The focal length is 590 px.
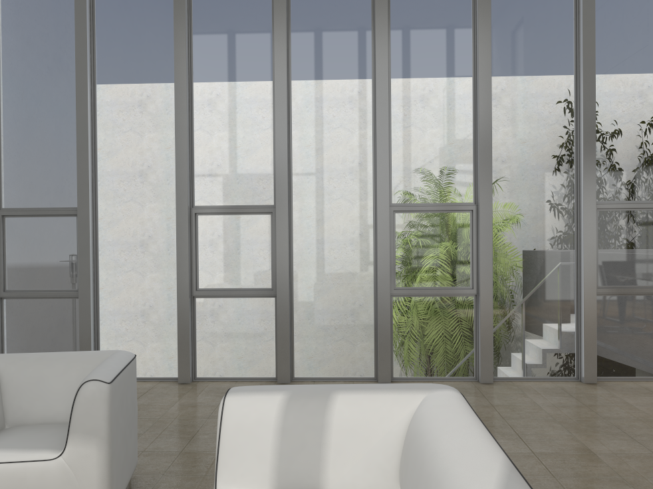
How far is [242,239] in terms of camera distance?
17.9 feet

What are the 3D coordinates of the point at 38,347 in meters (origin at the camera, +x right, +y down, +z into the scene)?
(-2.71, 0.97, 5.55)

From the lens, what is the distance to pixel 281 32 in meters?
5.33

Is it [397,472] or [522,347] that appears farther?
[522,347]

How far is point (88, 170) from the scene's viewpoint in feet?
17.7

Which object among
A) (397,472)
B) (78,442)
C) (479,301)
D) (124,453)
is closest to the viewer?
(397,472)

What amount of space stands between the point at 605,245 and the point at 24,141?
5448 millimetres

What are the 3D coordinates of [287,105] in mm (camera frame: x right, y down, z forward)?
(-354, -1266, 5368)

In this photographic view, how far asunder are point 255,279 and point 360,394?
331 cm

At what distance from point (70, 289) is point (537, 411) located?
13.8 ft

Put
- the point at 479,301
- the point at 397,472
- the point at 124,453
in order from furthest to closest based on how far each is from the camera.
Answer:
the point at 479,301, the point at 124,453, the point at 397,472

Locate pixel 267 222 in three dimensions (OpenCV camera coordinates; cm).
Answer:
(-54, -21, 546)

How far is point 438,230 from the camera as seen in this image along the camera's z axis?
213 inches

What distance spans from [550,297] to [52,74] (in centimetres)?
505

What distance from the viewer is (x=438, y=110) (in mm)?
5390

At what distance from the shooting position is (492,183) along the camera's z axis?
5377 millimetres

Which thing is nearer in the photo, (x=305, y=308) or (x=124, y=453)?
(x=124, y=453)

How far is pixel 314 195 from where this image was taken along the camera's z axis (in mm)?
5441

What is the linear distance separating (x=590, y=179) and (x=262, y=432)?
4.18 meters

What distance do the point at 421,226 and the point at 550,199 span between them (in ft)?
3.90

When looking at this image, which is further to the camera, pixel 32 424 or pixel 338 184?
pixel 338 184

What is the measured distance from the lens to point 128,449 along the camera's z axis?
291cm

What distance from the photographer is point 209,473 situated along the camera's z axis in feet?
10.8
